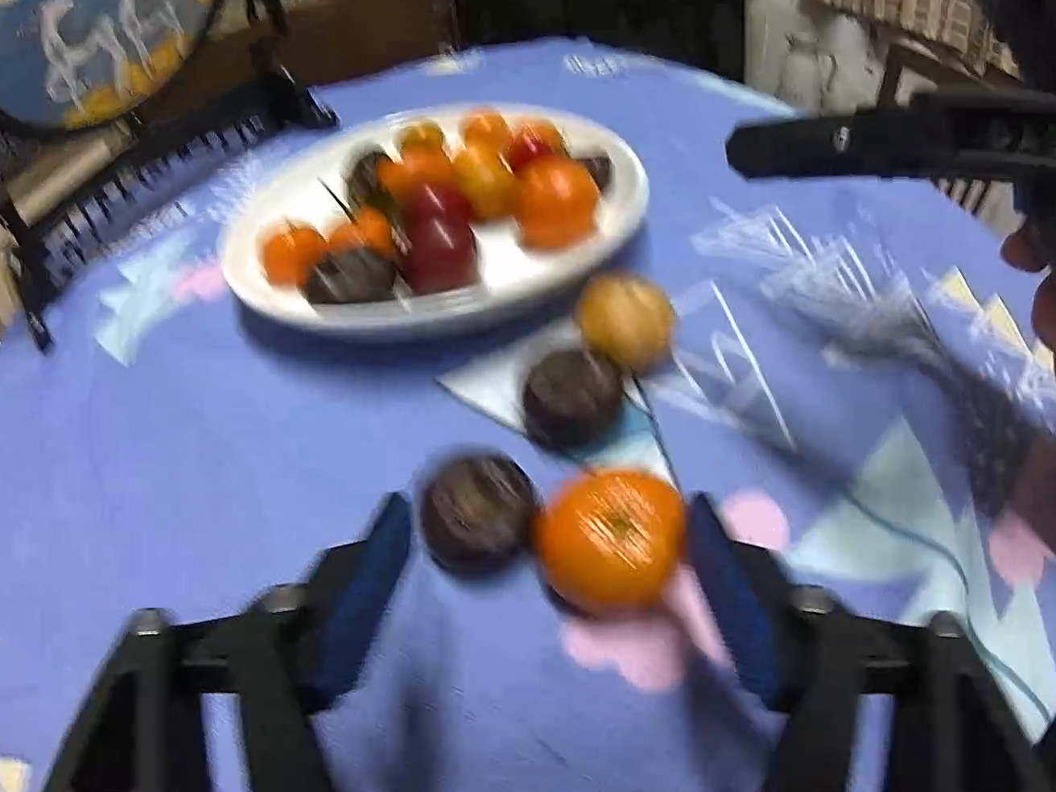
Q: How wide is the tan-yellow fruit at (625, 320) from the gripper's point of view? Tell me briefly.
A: I'd put it at 1.7 in.
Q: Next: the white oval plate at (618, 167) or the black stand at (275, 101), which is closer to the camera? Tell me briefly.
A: The white oval plate.
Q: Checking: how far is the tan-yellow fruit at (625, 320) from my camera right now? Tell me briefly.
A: The depth is 7.5 in.
